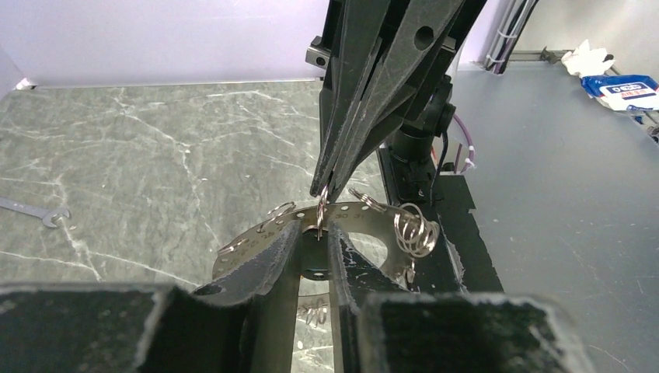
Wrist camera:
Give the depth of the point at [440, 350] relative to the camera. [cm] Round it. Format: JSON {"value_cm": 3}
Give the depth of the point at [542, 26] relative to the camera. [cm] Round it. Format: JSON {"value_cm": 74}
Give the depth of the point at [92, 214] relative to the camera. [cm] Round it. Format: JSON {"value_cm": 48}
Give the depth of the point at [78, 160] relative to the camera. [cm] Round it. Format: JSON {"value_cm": 54}
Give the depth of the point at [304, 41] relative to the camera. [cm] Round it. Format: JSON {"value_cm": 69}
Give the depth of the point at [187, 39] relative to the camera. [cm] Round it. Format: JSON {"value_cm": 67}
